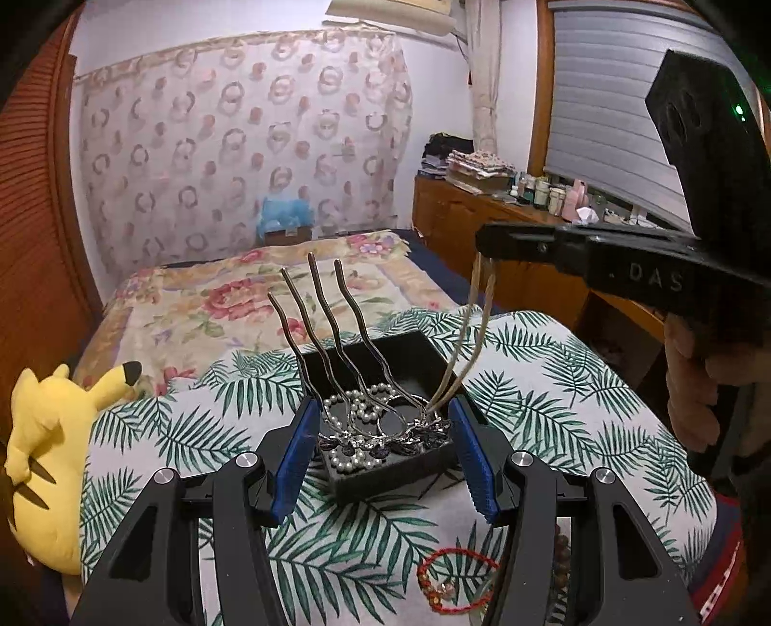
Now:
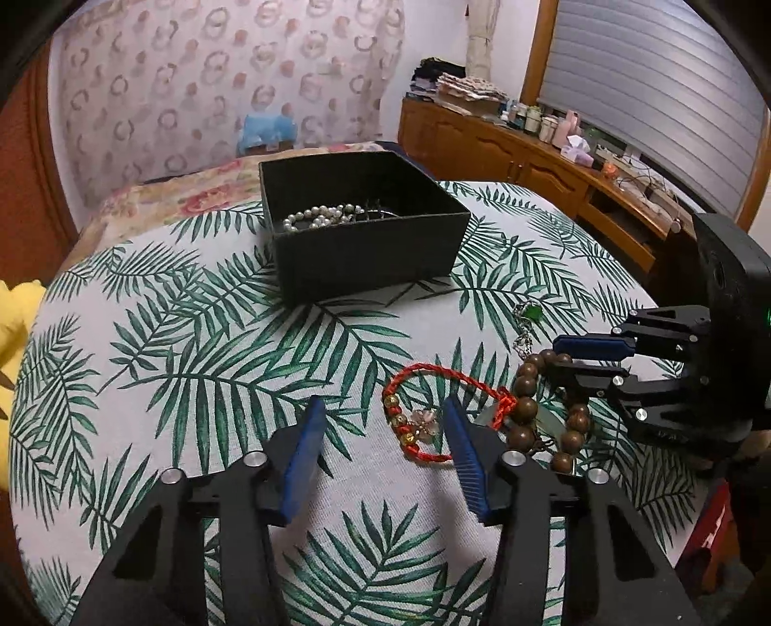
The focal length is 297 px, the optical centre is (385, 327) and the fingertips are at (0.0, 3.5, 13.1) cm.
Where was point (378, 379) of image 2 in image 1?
[413, 560]
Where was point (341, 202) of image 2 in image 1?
[372, 381]
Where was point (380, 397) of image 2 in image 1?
[415, 573]
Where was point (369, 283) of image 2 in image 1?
[404, 482]
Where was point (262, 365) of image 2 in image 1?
[327, 552]
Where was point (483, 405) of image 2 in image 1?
[488, 571]
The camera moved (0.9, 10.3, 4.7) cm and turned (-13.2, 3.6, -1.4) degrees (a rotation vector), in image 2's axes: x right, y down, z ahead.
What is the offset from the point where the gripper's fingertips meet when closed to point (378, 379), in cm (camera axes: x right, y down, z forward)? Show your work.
Match in image 1: (413, 560)
Lens distortion: too large to triangulate
Estimated depth ~ 16.0 cm
Right of the camera = (x - centre x) * depth / focal length = (378 - 385) * 16.0 / 297 = -0.4 cm
Down from the camera = (y - centre y) * depth / focal length = (379 - 327) * 16.0 / 297 = 2.8 cm
From the fingertips = (right, down, depth) - fingertips = (-0.4, 2.8, 16.0) - (0.0, 3.5, 13.1) = (-0.4, -0.7, 2.9) cm
Would the fingertips close on that exact spot? no
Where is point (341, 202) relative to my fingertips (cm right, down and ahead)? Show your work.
Match in image 1: (372, 381)
Lens distortion: too large to triangulate
Estimated depth ~ 26.1 cm
Right of the camera ~ -4.2 cm
Down from the camera ~ -11.9 cm
From the fingertips = (right, down, depth) - fingertips = (-4.2, -11.9, 26.1) - (0.0, 3.5, 13.1) = (-4.2, -15.4, 13.0) cm
Would the fingertips close on that exact spot? no
